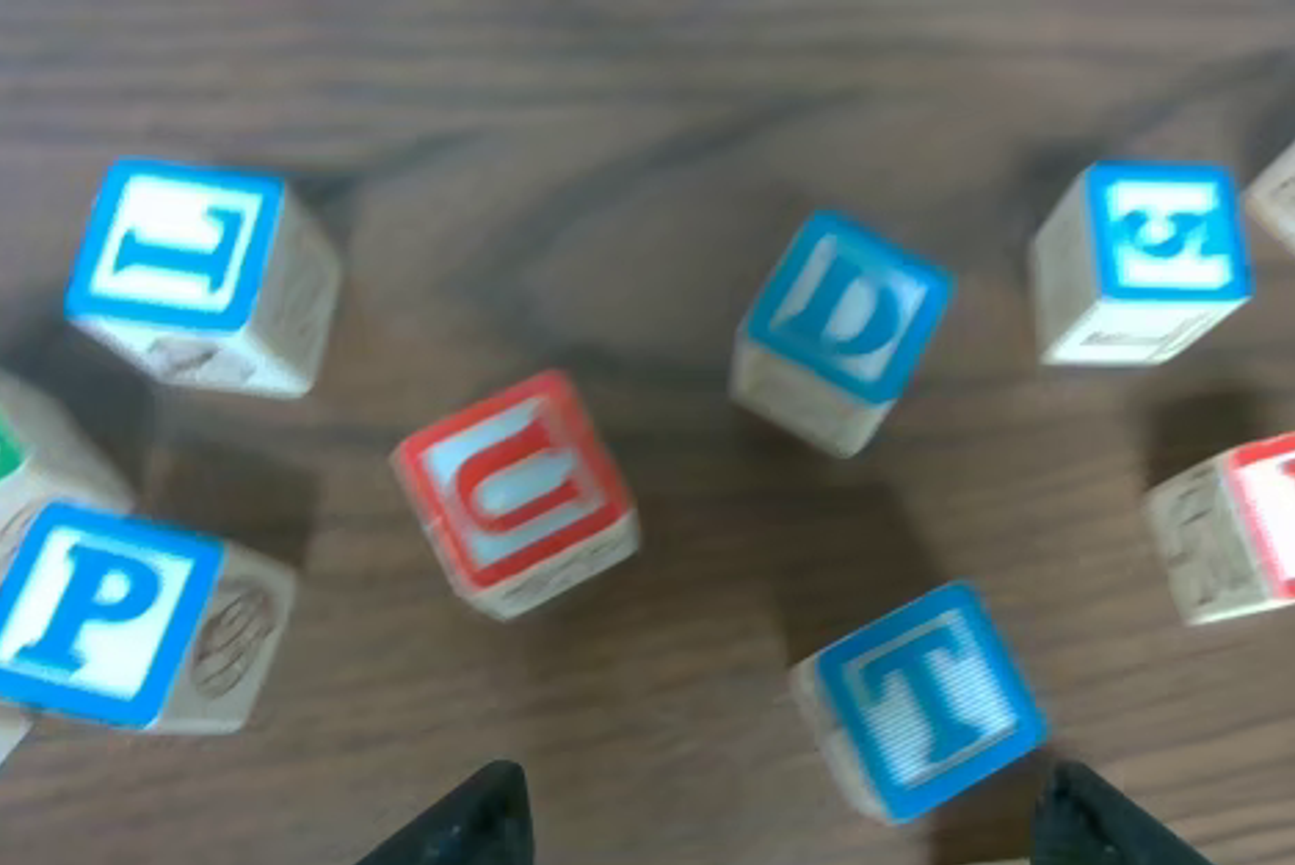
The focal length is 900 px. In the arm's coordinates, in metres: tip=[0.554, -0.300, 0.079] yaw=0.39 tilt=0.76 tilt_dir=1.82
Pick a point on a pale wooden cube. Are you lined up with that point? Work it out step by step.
Pale wooden cube: at (1, 457)
Going straight down, the gripper lands at: (719, 796)
Gap right in the picture: about -0.117 m
Gap up in the picture: about 0.050 m
Picture right, in the arm's axes = (cos(yaw), sin(yaw)) = (cos(0.39), sin(0.39)) = (0.925, 0.380)
Picture up, in the arm's axes = (-sin(yaw), cos(yaw)) = (-0.380, 0.925)
Move = gap right * picture right + gap up * picture up = -0.117 * (0.925, 0.380) + 0.050 * (-0.380, 0.925) = (-0.127, 0.002) m
Target = tip + move = (0.554, -0.300) + (-0.127, 0.002) = (0.427, -0.298) m
Distance to move = sqrt((-0.127)^2 + 0.002^2) = 0.127 m
Lined up (within 0.02 m)? 0.127 >= 0.02, so no
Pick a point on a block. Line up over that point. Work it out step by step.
Block: at (202, 291)
Going straight down, the gripper lands at: (719, 796)
Gap right in the picture: about -0.091 m
Gap up in the picture: about 0.081 m
Picture right, in the arm's axes = (cos(yaw), sin(yaw)) = (cos(0.39), sin(0.39)) = (0.925, 0.380)
Picture up, in the arm's axes = (-sin(yaw), cos(yaw)) = (-0.380, 0.925)
Move = gap right * picture right + gap up * picture up = -0.091 * (0.925, 0.380) + 0.081 * (-0.380, 0.925) = (-0.115, 0.040) m
Target = tip + move = (0.554, -0.300) + (-0.115, 0.040) = (0.439, -0.260) m
Distance to move = sqrt((-0.115)^2 + 0.040^2) = 0.122 m
Lined up to begin with (within 0.02 m)? 0.122 >= 0.02, so no
